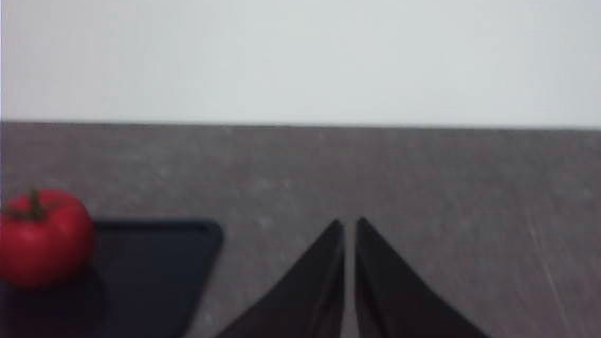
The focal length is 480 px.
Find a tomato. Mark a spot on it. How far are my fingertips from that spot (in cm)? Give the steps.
Where the fingertips would meet: pixel (350, 235), depth: about 12.3 cm
Tomato: pixel (46, 225), depth: about 37.1 cm
Ahead = object depth - fingertip depth = 37.1 - 12.3 = 24.8 cm
Right of the fingertips: about -23.4 cm
Down from the fingertips: about 5.2 cm
Distance = sqrt(ahead^2 + right^2 + down^2) = sqrt(24.8^2 + (-23.4)^2 + 5.2^2) = 34.5 cm
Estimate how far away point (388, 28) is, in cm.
69.6
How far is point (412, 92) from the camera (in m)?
0.733
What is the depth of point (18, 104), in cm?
71.7
